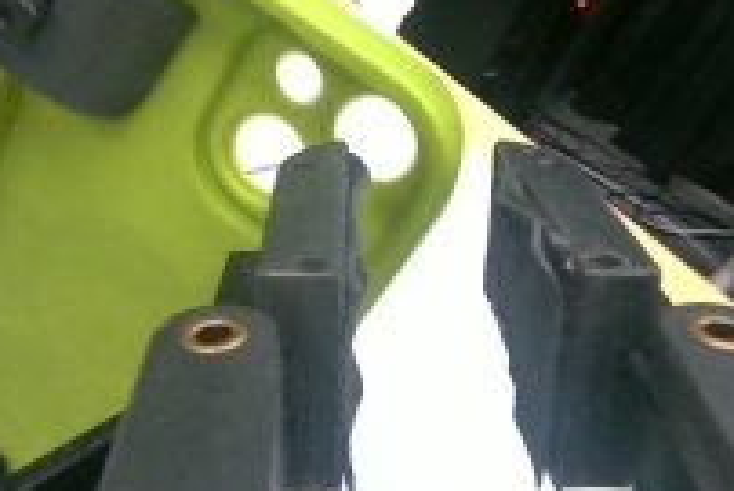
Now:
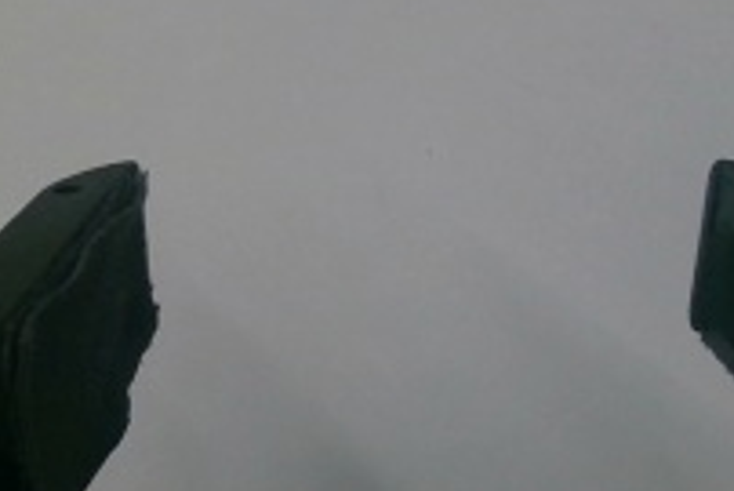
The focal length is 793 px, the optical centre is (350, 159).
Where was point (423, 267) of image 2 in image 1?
out of view
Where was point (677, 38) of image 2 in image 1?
out of view
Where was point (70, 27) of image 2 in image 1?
out of view
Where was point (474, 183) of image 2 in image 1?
out of view
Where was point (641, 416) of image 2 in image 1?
out of view
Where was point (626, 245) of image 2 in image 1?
out of view
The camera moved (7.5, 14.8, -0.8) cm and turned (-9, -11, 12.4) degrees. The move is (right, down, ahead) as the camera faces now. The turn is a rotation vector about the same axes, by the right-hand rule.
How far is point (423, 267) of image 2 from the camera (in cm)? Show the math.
Same point in image 1: out of view, so can't triangulate
Depth ≈ 17.2 cm
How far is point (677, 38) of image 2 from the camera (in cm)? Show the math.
Same point in image 1: out of view, so can't triangulate
Depth ≈ 24.2 cm
